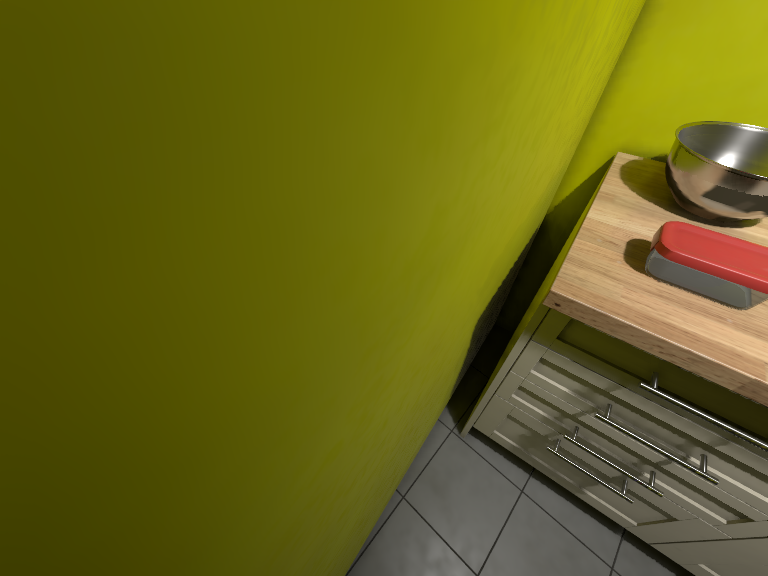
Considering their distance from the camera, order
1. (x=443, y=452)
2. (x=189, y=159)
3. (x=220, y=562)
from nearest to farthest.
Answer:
(x=189, y=159) < (x=220, y=562) < (x=443, y=452)

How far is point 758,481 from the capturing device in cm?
54.5

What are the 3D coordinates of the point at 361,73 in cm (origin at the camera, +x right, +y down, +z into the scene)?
(-0.7, -7.0, 10.0)

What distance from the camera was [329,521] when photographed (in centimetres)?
38.1

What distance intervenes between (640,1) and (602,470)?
1.047 m

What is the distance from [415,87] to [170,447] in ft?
0.538

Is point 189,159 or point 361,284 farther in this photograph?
point 361,284

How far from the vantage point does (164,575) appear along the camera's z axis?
136mm

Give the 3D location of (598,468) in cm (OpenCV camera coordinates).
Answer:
(55.6, 46.8, 79.2)

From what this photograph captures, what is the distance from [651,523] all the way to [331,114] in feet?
3.984

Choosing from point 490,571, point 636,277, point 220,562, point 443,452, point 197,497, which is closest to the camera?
point 197,497

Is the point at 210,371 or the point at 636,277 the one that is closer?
the point at 210,371

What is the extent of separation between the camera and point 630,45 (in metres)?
0.709

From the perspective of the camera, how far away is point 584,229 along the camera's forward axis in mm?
607

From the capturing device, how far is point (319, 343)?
157mm

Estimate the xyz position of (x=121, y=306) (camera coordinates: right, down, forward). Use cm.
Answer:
(-6.2, 0.4, 7.2)

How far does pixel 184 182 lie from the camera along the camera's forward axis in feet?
0.233

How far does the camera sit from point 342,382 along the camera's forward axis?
20.8cm

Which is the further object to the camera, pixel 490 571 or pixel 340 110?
pixel 490 571

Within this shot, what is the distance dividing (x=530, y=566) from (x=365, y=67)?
1.349m

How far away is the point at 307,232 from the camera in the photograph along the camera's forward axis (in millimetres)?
113

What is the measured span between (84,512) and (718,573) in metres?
1.332

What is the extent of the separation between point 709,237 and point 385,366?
583mm
